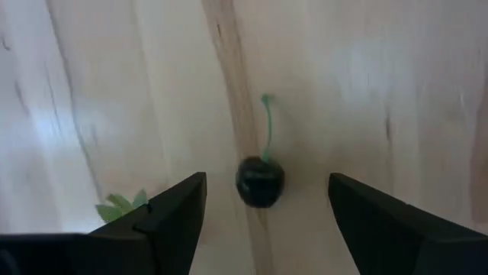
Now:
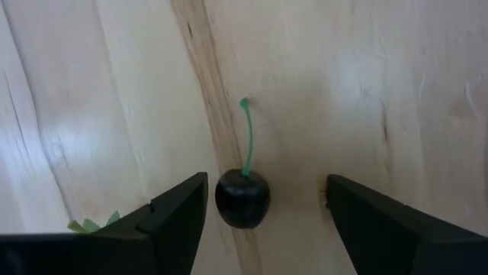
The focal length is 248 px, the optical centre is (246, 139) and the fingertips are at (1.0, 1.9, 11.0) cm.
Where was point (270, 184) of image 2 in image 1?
[285, 170]
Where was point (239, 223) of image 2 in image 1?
[254, 203]
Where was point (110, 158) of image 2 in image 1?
[138, 142]
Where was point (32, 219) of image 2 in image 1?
[63, 190]
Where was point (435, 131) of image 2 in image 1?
[430, 133]
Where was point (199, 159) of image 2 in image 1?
[219, 147]
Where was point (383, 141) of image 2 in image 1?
[385, 139]
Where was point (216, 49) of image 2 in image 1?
[242, 46]
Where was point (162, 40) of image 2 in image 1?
[192, 40]
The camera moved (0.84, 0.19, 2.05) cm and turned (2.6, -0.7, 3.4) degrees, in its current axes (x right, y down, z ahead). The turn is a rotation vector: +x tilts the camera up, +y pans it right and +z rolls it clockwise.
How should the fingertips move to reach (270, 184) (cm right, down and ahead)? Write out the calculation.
In image 1: (285, 170)
Lens distortion: small, but the parallax is too slight for a reliable depth
Depth by eye: about 11.4 cm
Right of the camera = (x - centre x) * depth / focal length = (270 - 246) * 11.4 / 248 = 1.1 cm
Down from the camera = (y - centre y) * depth / focal length = (184 - 139) * 11.4 / 248 = 2.1 cm
Offset = (right, down, depth) - fingertips = (1.1, 2.1, 11.4) - (1.0, 1.9, 11.0) = (0.1, 0.2, 0.4) cm
Would closing now pinch that exact spot? yes
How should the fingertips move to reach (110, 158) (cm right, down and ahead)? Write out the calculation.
In image 1: (138, 142)
Lens distortion: small
Without the rotation = (138, 142) rotated by (-2.6, 0.7, -3.4) degrees = (142, 160)
Parallax in x = 142 - 110 = 32 px
Pixels from centre = 142 - 246 = -104 px
Depth = (focal length * move right - pixels from centre * move ahead) / parallax = (248 * 0.84 - (-104) * 2.05) / 32 = (208.32 - (-213.2)) / 32 = 421.52 / 32 = 13.2 cm
Right of the camera = (x - centre x) * depth / focal length = (110 - 246) * 13.2 / 248 = -7.2 cm
Down from the camera = (y - centre y) * depth / focal length = (158 - 139) * 13.2 / 248 = 1.0 cm
Offset = (right, down, depth) - fingertips = (-7.2, 1.0, 13.2) - (1.0, 1.9, 11.0) = (-8.2, -0.9, 2.2) cm
Would closing now pinch that exact spot? no
